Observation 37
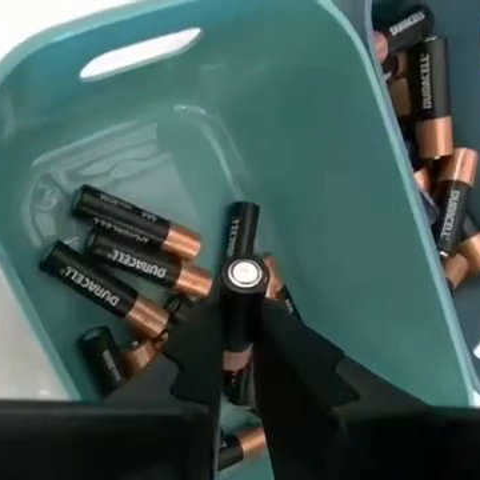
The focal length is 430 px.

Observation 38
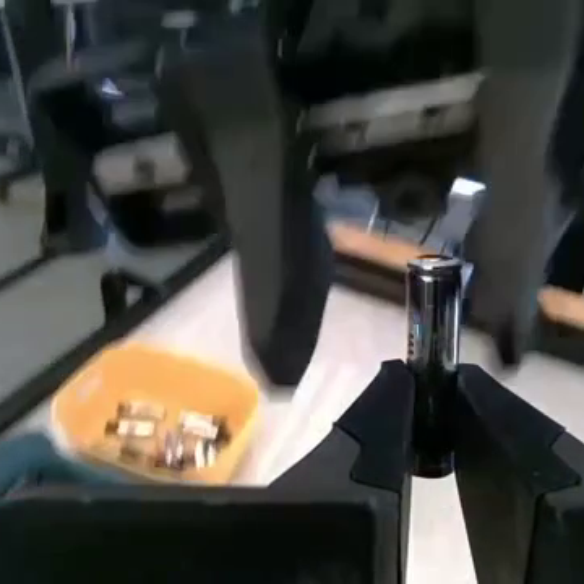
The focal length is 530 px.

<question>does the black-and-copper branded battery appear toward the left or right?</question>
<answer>Right</answer>
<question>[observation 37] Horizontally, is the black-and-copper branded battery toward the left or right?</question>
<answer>Left</answer>
